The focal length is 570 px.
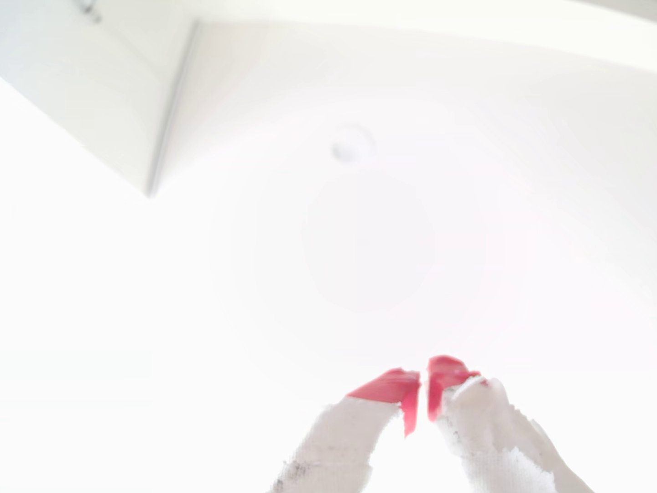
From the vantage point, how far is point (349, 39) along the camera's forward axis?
23.5 centimetres

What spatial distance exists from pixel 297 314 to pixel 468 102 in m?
0.11

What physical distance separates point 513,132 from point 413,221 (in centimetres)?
5.8

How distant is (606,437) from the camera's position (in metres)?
0.20

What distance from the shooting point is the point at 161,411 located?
0.714 feet

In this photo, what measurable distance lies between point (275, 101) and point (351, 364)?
11.4 cm

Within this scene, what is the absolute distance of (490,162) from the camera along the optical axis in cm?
22.1

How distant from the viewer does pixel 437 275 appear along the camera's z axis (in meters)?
0.21

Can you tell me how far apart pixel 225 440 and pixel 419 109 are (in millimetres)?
158

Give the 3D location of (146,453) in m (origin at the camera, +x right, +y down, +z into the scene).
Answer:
(-0.080, 0.088, 0.215)

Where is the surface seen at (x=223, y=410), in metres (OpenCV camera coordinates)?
(-0.043, 0.066, 0.215)

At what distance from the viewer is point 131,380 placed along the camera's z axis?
0.22 meters

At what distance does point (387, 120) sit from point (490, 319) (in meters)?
0.09

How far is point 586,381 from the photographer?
0.665 ft

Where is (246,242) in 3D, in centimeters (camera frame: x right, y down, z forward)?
(-3.3, -0.2, 22.5)

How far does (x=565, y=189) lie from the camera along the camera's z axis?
216 millimetres

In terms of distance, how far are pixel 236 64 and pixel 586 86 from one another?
158 millimetres

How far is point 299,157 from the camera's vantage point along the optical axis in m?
0.23
